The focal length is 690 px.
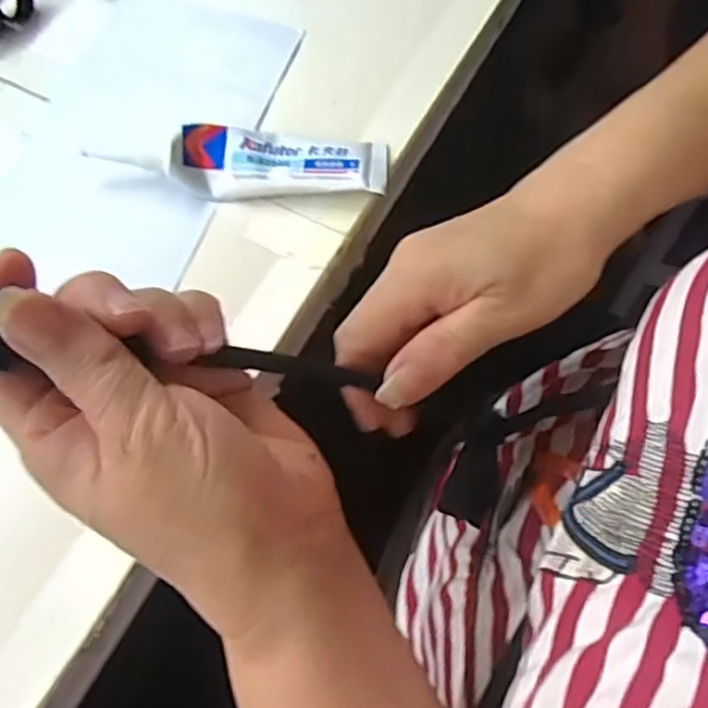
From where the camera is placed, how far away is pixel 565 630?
0.699 ft

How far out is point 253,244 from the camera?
0.340 meters

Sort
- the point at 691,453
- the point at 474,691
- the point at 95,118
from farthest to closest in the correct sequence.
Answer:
1. the point at 95,118
2. the point at 474,691
3. the point at 691,453

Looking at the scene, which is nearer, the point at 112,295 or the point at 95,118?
the point at 112,295

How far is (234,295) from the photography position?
1.085ft

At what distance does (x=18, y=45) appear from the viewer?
1.310 feet

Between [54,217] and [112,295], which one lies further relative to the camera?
[54,217]

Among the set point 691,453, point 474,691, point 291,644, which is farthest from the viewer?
point 474,691

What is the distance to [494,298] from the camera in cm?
25.2

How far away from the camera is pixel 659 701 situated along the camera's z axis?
17.5 cm

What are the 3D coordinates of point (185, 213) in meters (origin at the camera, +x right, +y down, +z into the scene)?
(-0.087, -0.073, 0.358)

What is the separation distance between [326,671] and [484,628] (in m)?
0.112

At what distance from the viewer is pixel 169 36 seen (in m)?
0.394

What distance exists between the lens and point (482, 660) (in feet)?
0.920

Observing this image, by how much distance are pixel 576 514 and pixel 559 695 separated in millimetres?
65

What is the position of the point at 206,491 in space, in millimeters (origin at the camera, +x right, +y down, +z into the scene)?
(-39, 37, 186)

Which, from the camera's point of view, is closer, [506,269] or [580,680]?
[580,680]

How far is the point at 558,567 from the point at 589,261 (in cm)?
11.2

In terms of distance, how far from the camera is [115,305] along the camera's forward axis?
19.6cm

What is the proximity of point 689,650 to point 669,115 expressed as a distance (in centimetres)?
19.5

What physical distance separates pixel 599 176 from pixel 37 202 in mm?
282

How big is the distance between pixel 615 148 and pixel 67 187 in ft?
0.901

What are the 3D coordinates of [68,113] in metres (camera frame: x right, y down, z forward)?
(-0.158, -0.134, 0.382)
